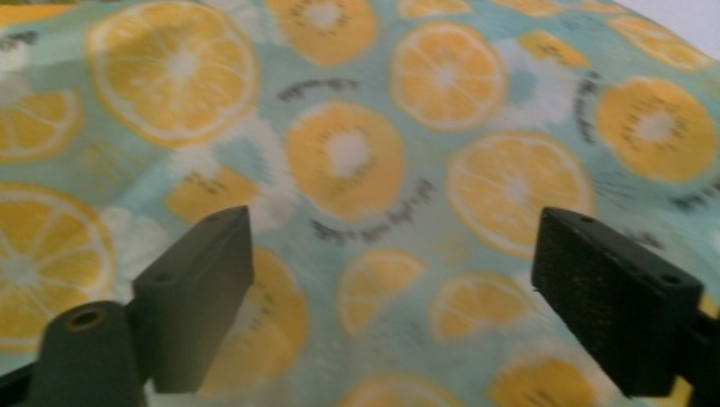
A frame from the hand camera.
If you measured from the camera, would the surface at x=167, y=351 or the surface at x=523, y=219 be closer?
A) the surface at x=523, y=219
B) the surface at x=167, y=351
B
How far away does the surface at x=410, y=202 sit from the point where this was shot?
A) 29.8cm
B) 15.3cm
B
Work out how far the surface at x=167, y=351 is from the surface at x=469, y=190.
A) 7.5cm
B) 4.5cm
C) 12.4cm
C
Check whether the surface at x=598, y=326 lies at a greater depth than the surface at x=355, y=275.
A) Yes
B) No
B
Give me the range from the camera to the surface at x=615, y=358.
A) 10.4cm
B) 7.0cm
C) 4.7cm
B
